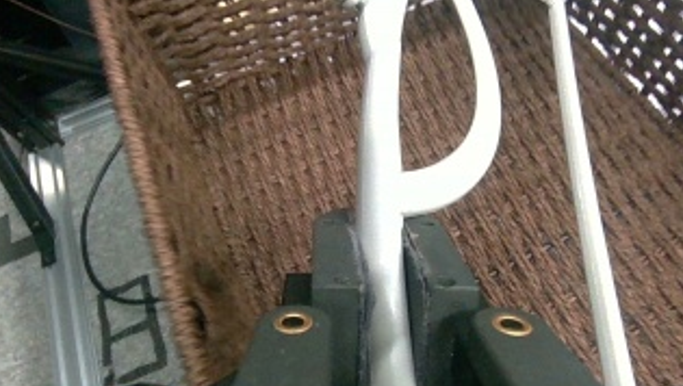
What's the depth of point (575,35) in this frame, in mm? 312mm
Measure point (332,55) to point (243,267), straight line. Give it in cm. 15.8cm
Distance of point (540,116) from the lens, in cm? 28.5cm
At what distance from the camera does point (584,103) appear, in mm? 288mm
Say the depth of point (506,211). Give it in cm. 26.0cm
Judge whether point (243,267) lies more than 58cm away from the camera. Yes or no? No
